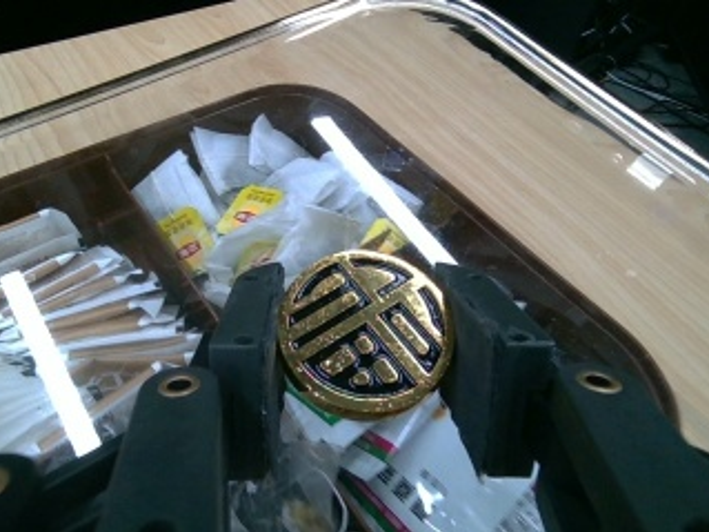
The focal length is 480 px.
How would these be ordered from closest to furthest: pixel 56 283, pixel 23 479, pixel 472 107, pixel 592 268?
pixel 23 479 < pixel 56 283 < pixel 592 268 < pixel 472 107

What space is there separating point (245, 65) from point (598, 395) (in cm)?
39.1

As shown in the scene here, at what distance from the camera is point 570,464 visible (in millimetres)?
66

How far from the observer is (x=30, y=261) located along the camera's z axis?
20.5 centimetres

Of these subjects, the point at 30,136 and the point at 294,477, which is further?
the point at 30,136

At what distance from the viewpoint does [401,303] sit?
0.307 feet

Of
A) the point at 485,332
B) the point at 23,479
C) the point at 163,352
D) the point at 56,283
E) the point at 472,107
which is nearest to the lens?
the point at 23,479

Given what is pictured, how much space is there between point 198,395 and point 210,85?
1.164 ft

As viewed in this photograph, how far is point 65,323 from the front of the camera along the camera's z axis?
189 millimetres

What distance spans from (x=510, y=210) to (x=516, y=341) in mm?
269

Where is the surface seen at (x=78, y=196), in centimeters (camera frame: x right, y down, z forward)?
(-13.9, -3.5, 23.2)

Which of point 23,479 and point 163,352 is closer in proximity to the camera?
point 23,479

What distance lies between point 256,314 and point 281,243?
0.143 meters

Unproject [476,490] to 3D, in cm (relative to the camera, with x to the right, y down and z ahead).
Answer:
(4.2, 7.8, 17.1)

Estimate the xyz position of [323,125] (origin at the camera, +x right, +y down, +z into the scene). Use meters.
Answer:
(-0.019, -0.082, 0.284)

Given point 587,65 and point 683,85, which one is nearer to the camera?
point 587,65

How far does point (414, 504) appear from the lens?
0.565 ft

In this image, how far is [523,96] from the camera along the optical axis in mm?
411

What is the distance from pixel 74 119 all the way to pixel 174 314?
21.1 cm

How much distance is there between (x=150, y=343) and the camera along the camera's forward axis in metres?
0.179

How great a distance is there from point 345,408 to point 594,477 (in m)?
0.039

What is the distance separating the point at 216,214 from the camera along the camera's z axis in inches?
9.42

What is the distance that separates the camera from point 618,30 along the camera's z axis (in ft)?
5.410
